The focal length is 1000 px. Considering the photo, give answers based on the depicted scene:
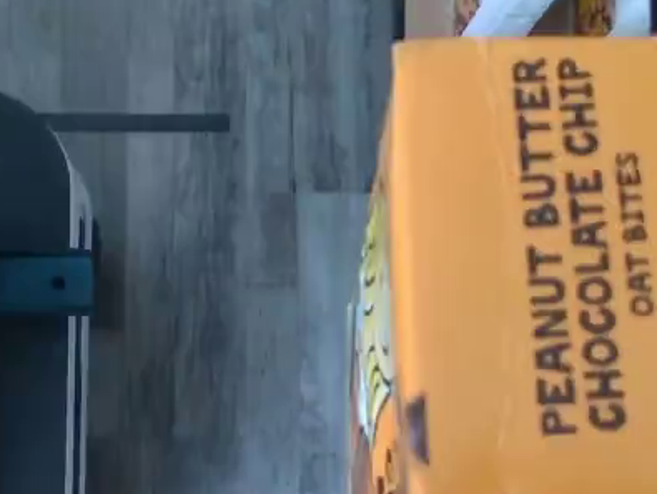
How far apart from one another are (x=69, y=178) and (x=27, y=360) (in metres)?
0.125

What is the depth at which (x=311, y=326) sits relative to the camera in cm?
101.5

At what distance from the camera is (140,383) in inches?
39.00

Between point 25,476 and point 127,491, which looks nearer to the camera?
point 25,476

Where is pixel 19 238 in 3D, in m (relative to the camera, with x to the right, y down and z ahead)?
(-0.207, -0.005, 0.676)

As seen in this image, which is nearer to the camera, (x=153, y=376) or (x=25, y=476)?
(x=25, y=476)

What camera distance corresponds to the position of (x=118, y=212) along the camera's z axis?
3.349ft

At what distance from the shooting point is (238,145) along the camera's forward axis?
1.044 m

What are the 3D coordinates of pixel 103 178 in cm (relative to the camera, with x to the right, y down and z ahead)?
(-22.8, -6.9, 102.6)

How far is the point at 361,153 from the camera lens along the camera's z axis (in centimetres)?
105.5

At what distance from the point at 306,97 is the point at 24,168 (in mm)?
430

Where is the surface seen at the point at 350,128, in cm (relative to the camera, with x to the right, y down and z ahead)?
(2.3, -12.3, 105.8)

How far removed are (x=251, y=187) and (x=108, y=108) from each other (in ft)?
0.544

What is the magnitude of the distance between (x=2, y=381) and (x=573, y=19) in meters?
0.628

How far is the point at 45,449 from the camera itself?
0.653 metres

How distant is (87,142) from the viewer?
103.2 centimetres

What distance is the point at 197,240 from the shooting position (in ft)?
3.351

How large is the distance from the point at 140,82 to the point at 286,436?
0.393 meters

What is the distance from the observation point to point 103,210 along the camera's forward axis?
102.0cm

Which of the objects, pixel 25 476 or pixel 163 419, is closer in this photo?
pixel 25 476

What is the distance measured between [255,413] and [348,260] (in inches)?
7.21
